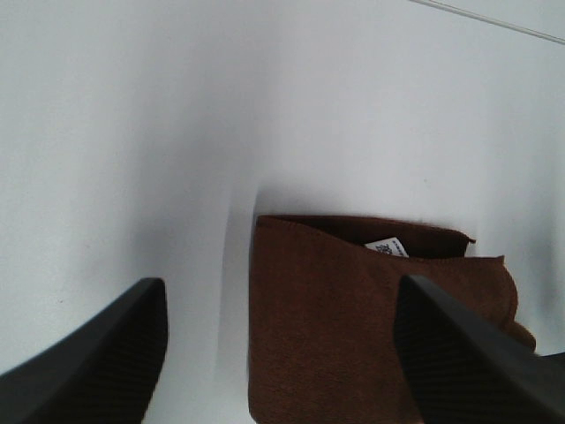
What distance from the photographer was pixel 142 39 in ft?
0.829

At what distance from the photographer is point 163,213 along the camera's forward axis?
0.254 metres

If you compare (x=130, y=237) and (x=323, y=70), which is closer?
(x=130, y=237)

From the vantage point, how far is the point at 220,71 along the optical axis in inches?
10.46

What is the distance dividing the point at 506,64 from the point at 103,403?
35.0cm

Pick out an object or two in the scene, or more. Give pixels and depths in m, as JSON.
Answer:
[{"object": "towel", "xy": [353, 308], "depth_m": 0.244}]

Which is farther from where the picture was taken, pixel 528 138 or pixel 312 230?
pixel 528 138

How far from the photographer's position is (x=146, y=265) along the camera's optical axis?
0.250 meters

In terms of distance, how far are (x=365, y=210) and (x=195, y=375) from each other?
147 mm

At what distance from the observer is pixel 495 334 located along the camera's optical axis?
88mm

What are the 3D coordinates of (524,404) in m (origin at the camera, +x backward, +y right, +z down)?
(-0.064, 0.035, 0.031)

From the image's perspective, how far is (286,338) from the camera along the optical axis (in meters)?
0.234

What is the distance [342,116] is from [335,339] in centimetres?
14.1

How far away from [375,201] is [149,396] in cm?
21.6

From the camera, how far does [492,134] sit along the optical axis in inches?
12.84

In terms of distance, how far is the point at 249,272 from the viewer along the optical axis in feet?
0.854

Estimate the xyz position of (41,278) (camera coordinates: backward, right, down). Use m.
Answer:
(-0.234, -0.127, 0.046)

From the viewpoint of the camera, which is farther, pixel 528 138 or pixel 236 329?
pixel 528 138
